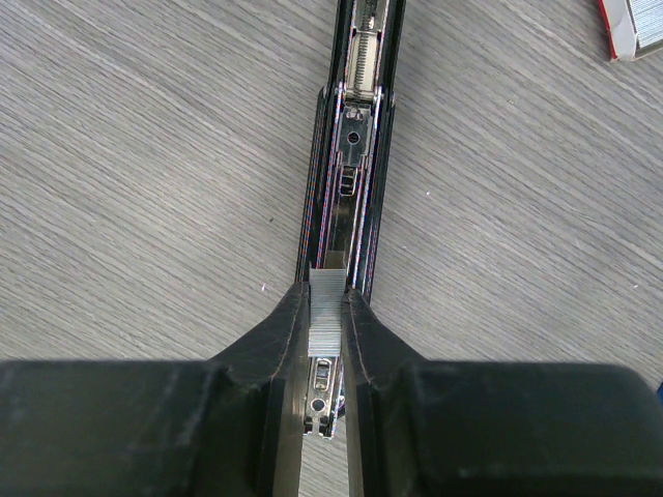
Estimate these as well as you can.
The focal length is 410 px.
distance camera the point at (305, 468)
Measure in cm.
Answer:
20.6
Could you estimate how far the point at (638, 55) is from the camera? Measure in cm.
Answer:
15.8
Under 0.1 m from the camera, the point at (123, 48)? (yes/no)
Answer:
no
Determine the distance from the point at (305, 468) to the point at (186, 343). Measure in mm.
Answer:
88
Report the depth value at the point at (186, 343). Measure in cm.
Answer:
19.3
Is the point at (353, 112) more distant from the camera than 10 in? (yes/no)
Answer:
no
